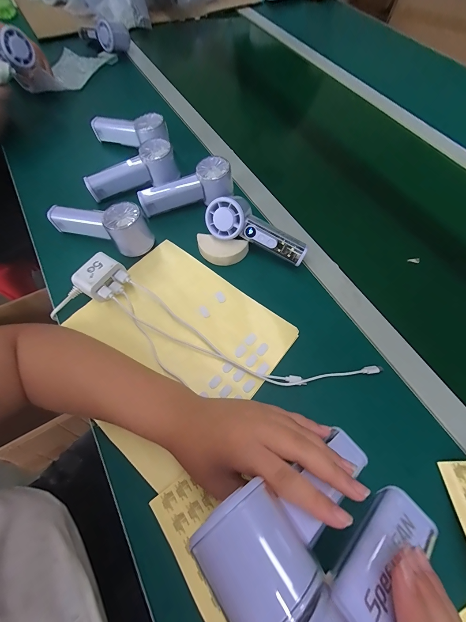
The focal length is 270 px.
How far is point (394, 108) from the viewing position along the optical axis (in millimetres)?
1133

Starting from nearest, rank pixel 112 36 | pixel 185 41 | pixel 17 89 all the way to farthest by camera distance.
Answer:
pixel 17 89 → pixel 112 36 → pixel 185 41

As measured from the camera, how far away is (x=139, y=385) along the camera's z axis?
271 mm

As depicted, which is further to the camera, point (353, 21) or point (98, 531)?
point (353, 21)

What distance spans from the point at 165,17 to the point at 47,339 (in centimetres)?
103.8

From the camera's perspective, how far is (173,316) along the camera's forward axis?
1.218 ft

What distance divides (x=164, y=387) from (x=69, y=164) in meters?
0.736

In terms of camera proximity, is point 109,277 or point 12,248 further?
point 12,248

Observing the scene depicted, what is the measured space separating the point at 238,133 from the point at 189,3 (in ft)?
2.441

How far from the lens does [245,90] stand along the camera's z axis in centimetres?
134.4

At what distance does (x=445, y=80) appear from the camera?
39.87 inches

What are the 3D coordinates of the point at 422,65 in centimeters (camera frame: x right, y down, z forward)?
(71.6, -92.4, 100.3)

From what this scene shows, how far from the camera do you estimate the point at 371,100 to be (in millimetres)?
1149

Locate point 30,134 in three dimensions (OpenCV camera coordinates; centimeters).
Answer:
(-43.8, -38.3, 57.6)

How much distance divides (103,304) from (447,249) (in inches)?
30.19

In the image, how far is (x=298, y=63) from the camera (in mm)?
1287

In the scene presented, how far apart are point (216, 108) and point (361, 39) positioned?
0.671 metres

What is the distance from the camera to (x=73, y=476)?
1.330 feet

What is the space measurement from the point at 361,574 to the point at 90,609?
217 millimetres

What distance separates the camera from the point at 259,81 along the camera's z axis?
132.4cm

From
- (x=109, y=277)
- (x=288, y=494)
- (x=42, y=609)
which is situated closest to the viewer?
(x=288, y=494)

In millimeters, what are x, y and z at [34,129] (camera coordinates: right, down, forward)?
(-432, -395, 578)
